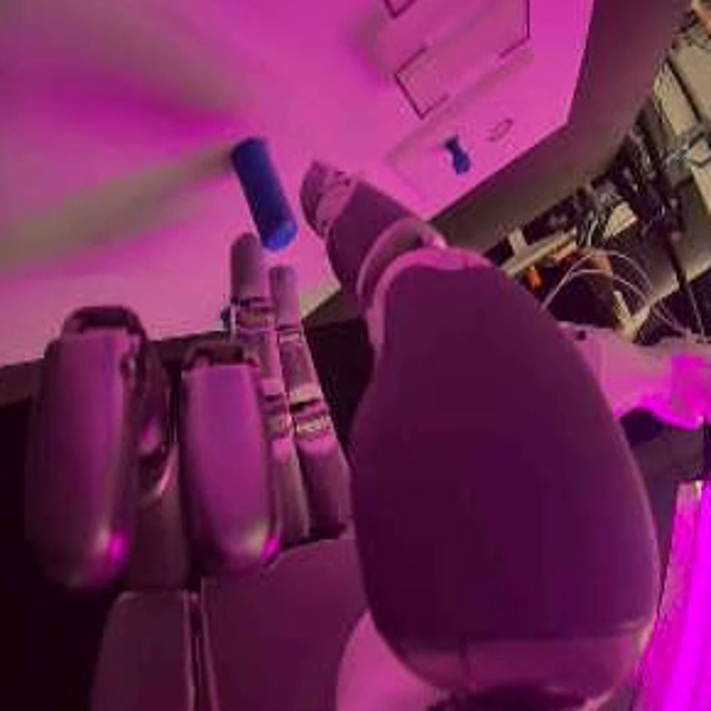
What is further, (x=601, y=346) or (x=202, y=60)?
(x=601, y=346)

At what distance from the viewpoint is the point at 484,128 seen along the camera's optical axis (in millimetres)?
209

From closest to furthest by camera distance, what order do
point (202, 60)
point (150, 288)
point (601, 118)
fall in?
point (202, 60)
point (150, 288)
point (601, 118)

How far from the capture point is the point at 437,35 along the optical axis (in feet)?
0.355

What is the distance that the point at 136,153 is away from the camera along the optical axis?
10.4 centimetres

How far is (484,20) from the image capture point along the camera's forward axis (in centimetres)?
10.5

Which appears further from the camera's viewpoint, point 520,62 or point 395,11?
point 520,62

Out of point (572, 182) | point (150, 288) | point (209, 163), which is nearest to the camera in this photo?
point (209, 163)

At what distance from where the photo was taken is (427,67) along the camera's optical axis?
0.394 ft

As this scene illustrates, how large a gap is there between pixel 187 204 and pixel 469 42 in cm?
14.8

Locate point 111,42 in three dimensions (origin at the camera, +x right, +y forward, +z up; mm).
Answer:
(-75, 66, 75)

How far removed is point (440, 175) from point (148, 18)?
9.08 inches

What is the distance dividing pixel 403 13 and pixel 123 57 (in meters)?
0.098

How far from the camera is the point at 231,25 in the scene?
84 millimetres

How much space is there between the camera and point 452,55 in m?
0.119

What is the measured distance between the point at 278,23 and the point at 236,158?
51 millimetres

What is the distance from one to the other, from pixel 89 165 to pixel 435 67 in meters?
0.147

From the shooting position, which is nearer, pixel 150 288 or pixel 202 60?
pixel 202 60

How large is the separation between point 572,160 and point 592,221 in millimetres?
1010

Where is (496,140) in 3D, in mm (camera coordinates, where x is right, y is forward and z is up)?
(117, 236, 143)

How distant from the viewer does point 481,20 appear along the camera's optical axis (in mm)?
105

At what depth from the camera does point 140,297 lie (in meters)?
0.189

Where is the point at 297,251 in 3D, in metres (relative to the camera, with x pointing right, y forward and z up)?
(-0.048, 0.263, 0.069)
